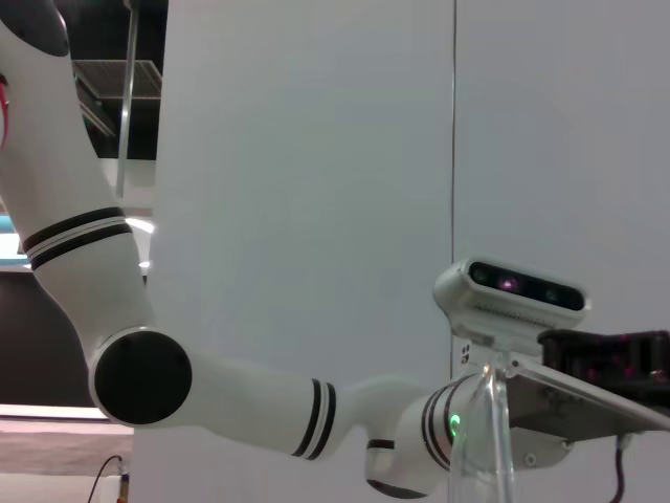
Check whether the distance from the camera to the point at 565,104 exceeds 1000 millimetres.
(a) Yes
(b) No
b
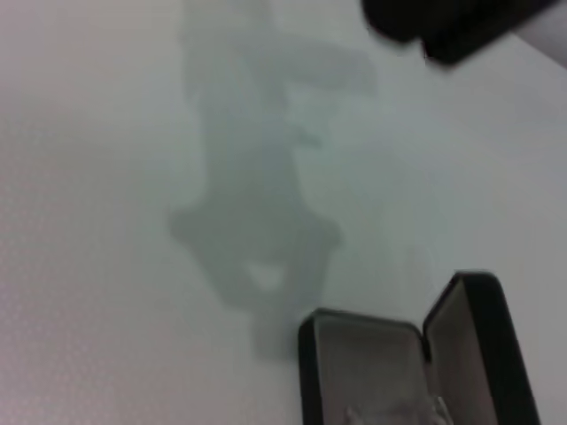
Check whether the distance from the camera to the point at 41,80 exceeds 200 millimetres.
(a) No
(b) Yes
b
